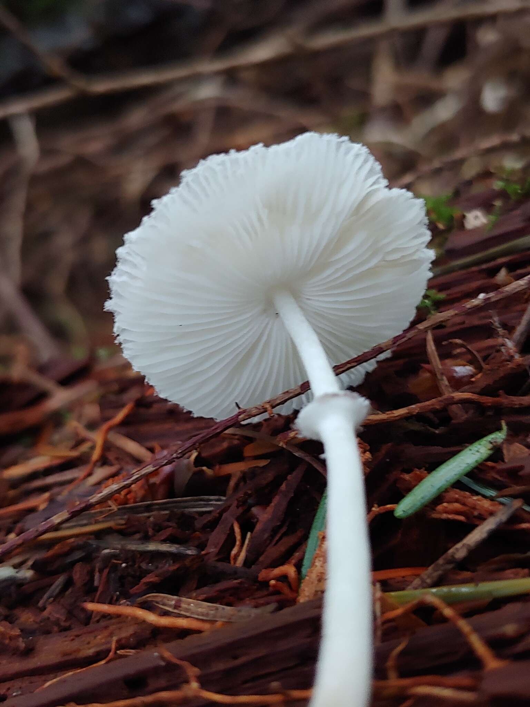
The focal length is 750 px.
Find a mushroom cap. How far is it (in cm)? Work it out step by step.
Pixel: (261, 254)
Opposite edges: (119, 341), (422, 200)
Size in pixels = √((422 − 119)² + (341 − 200)²) = 334 px
Physical size ≈ 3.2 cm
Distance from the camera = focal length × physical size / size in pixels = 750 × 3.2 / 334 = 7.2 cm
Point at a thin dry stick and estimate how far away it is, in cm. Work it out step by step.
Pixel: (150, 617)
Opposite edges: (81, 604), (213, 627)
Size in pixels = √((213 − 81)² + (627 − 604)²) = 134 px
Physical size ≈ 1.2 cm
Distance from the camera = focal length × physical size / size in pixels = 750 × 1.2 / 134 = 6.7 cm
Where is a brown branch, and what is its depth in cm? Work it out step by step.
Pixel: (463, 547)
Opposite edges: (407, 588), (521, 501)
Size in pixels = √((521 − 407)² + (588 − 501)²) = 143 px
Physical size ≈ 1.2 cm
Distance from the camera = focal length × physical size / size in pixels = 750 × 1.2 / 143 = 6.3 cm
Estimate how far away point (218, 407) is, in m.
0.09
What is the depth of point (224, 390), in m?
0.09
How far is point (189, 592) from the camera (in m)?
0.07
